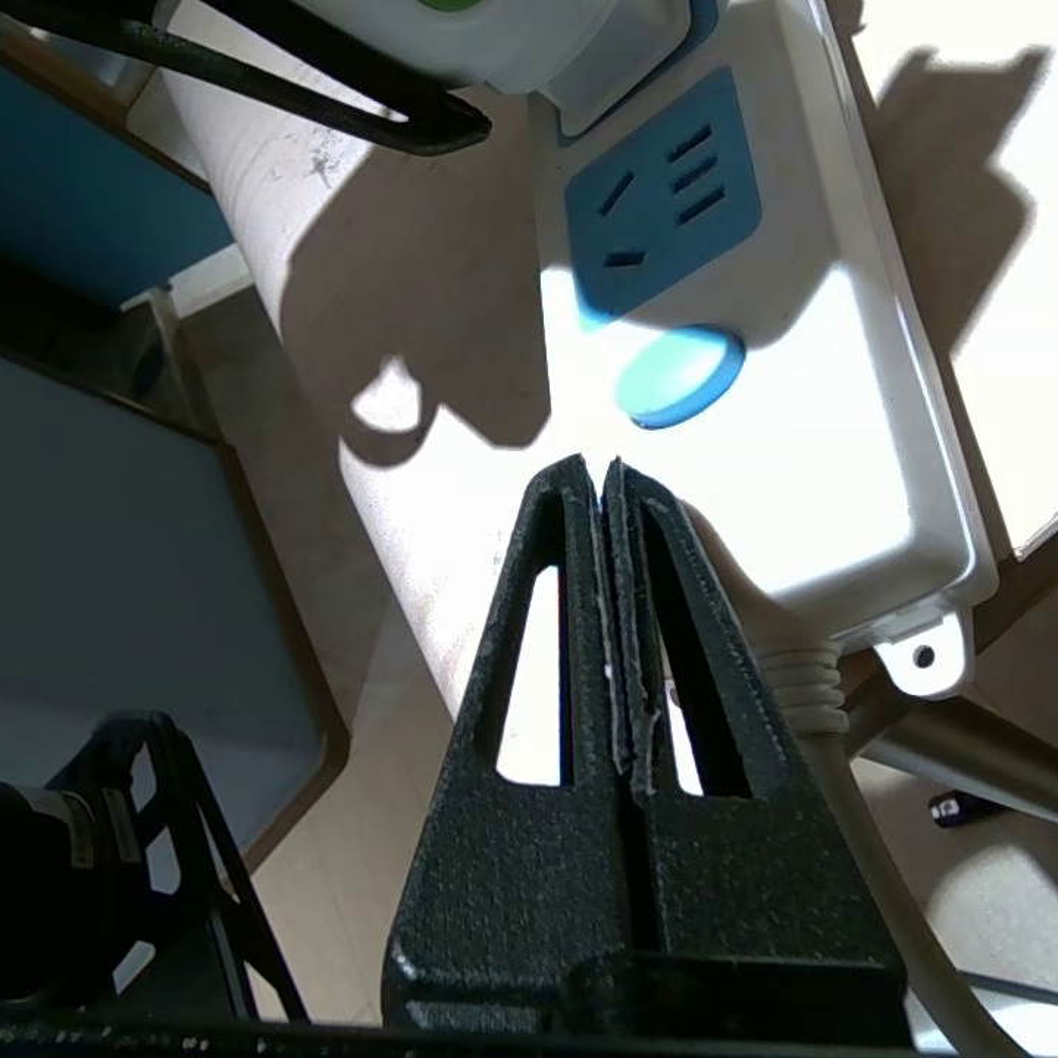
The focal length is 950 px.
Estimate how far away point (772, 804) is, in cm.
8.1
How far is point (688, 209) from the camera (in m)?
0.146
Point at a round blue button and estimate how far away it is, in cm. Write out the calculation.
Pixel: (682, 376)
Edges: (632, 420), (720, 332)
Apparent size = sqrt((720 - 632)^2 + (420 - 332)^2) = 124 px
Physical size ≈ 1.7 cm
Depth = focal length * physical size / apparent size = 950 * 1.7 / 124 = 13.0 cm
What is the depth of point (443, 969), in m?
0.068
